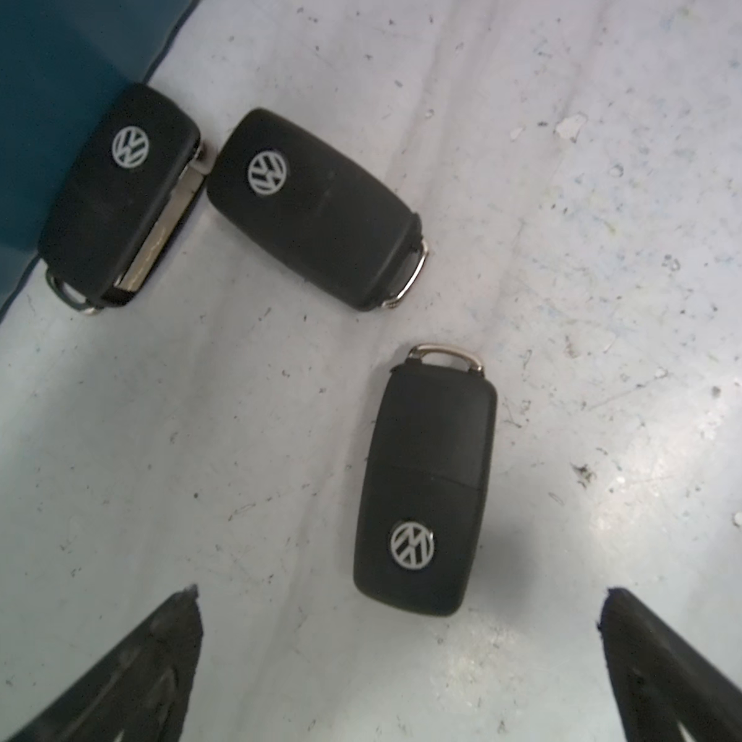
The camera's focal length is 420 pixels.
Q1. how far till the fingertips are even with the black car key near (423, 501)
In inches, please.
A1. 0.8 inches

Q2. Sideways adjustment for the marble in inches?
A2. 3.3 inches to the right

Q3. For alignment with the black car key near (423, 501), is a left correction of the hand required?
A3. no

Q4. Find the gripper displacement, left-right and up-down in the camera view, that aligns it with the round logo near (410, 542). In inches, please.
A4. 0.3 inches to the right, 0.0 inches up

Q5. Determine the vertical component, in the gripper camera image, of the marble's offset from the gripper's pointing line. In inches, please.
A5. 3.1 inches up

Q6. At what distance from the camera does the marble appear in inches?
A6. 4.5 inches

Q7. What depth does the camera see the round logo near (410, 542) at in inches?
A7. 4.3 inches

